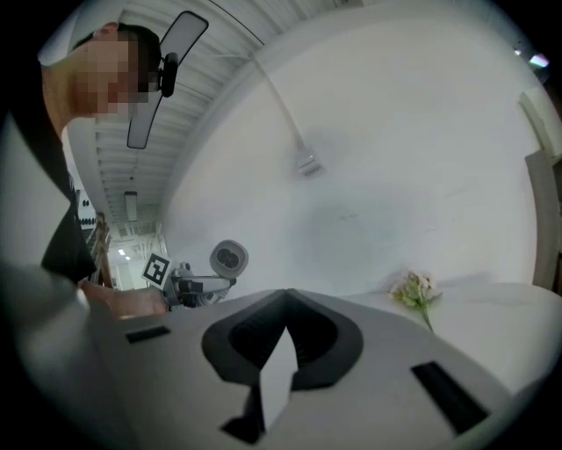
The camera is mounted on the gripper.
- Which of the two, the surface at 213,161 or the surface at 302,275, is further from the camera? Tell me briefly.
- Farther: the surface at 213,161
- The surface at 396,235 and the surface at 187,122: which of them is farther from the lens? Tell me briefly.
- The surface at 187,122, by depth.
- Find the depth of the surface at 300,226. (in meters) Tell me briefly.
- Somewhere near 0.582 meters.
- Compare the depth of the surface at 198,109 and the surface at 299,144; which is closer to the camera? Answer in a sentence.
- That would be the surface at 299,144.
